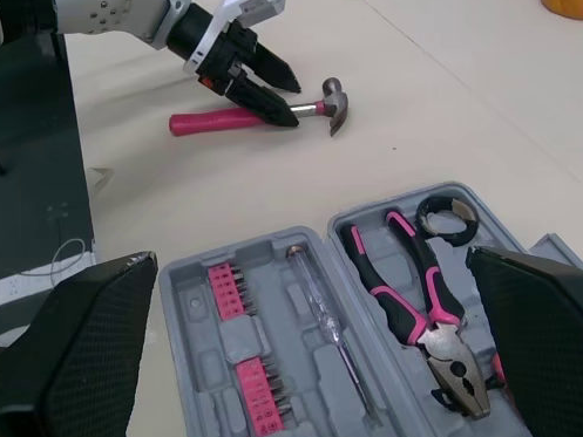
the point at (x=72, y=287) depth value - 7 cm.
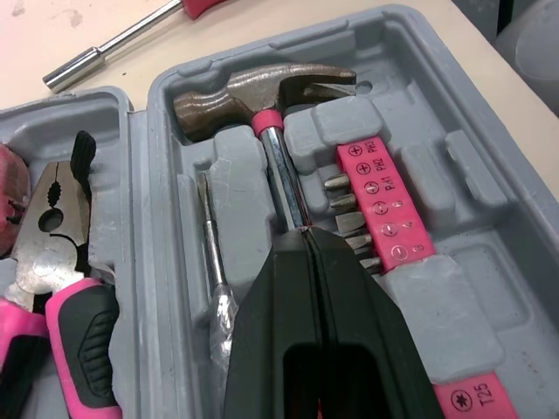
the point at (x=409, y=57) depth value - 14 cm.
